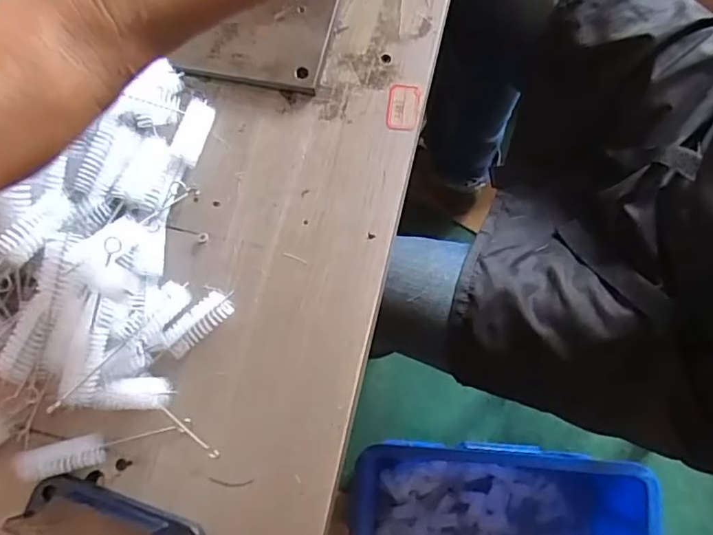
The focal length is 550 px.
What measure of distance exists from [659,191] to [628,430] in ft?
0.711

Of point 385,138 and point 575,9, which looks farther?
point 575,9

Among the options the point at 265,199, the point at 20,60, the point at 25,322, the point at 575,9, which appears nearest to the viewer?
the point at 20,60

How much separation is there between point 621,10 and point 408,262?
34.0 cm

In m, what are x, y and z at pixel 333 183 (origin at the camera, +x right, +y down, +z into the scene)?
(-0.016, -0.062, 0.409)

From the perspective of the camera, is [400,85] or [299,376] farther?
[400,85]

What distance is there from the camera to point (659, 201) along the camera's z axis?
1.568 feet

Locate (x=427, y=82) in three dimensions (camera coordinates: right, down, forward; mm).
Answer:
(55, -142, 420)

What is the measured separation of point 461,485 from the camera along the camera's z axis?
970 millimetres

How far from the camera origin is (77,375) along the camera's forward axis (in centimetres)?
35.4

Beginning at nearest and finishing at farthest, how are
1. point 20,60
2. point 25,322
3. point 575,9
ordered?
point 20,60 < point 25,322 < point 575,9

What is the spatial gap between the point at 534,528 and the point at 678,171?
2.362 ft

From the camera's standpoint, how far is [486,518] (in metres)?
0.924

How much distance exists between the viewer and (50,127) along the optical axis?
0.198m

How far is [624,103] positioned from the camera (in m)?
0.538

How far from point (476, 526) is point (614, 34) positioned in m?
0.774

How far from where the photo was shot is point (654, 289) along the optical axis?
0.453 m

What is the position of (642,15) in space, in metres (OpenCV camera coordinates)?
(0.290, -0.256, 0.539)

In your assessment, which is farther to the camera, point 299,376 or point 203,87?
point 203,87

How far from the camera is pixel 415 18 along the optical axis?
438 mm

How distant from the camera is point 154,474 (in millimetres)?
373

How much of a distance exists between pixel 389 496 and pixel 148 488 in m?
0.668

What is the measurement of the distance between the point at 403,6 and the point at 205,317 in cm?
28.9
